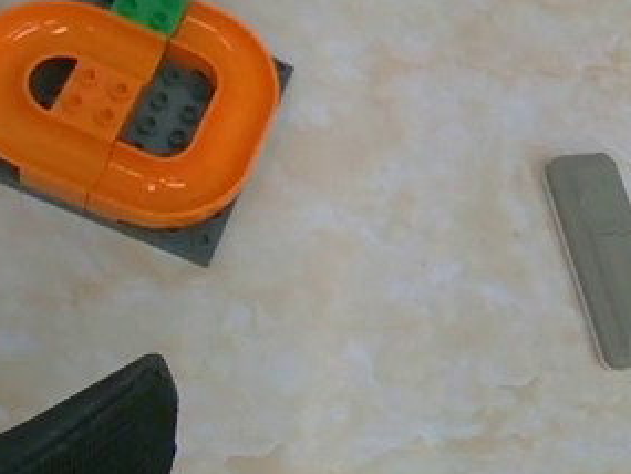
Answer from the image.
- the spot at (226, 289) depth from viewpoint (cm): 49
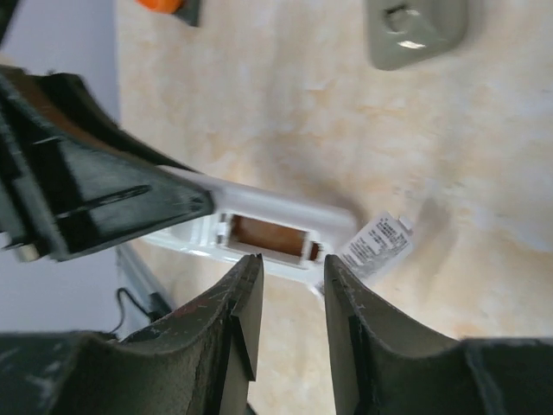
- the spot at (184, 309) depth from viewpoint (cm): 9
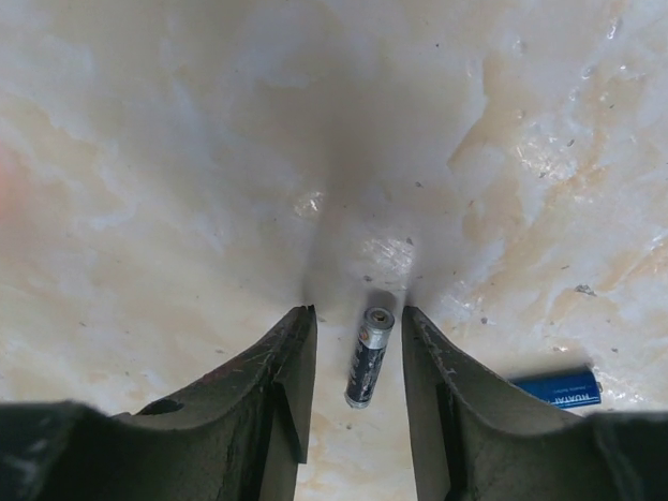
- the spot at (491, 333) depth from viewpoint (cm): 15
